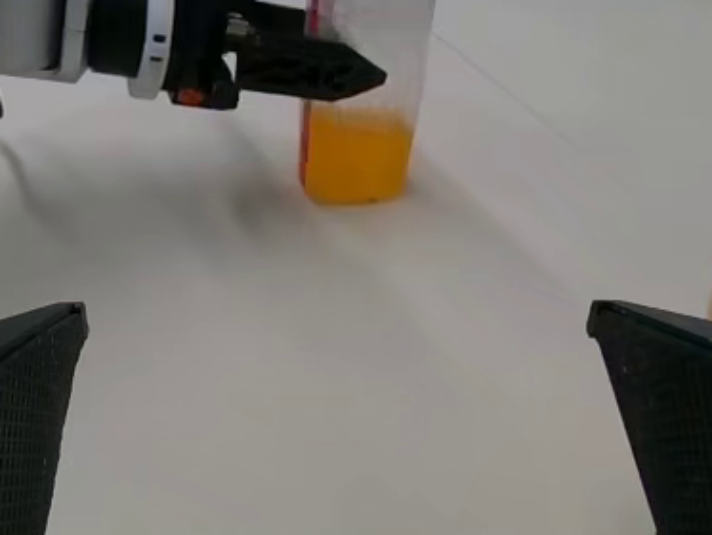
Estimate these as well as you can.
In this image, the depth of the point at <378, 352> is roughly 32.0 centimetres.
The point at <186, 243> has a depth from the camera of 36.3 centimetres.
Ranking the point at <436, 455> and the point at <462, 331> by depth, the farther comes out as the point at <462, 331>.
